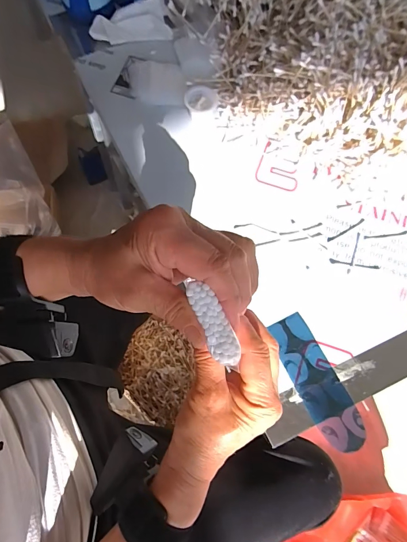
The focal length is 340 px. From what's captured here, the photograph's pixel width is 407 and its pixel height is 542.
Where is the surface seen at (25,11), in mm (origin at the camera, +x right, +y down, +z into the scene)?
(-608, -855, 1297)

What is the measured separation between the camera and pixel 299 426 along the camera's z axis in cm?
41.4

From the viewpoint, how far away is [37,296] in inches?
10.10

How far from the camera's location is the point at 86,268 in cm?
22.5

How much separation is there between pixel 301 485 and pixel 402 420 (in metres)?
0.647

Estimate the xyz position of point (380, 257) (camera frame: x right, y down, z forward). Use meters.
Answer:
(0.265, -0.013, 0.523)

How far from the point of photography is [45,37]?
1.296 meters

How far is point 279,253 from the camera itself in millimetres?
521

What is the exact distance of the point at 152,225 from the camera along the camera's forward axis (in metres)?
0.200

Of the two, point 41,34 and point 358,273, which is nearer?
point 358,273

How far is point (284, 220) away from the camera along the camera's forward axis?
0.540 meters

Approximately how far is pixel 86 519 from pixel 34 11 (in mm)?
1534

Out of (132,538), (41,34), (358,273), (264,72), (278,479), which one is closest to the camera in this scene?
(132,538)

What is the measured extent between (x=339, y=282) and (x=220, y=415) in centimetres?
35.2

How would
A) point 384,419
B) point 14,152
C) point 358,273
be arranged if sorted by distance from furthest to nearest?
point 14,152, point 384,419, point 358,273

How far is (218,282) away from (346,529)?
2.340 feet

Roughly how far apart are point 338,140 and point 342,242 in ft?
0.535

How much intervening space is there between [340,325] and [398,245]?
16.0 centimetres

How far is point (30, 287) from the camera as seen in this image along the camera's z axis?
0.806ft

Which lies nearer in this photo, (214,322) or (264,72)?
(214,322)

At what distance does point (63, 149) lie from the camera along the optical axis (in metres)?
1.087

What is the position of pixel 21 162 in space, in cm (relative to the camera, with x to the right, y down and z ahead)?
(-52.9, -29.8, 102.3)

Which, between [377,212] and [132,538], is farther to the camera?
[377,212]
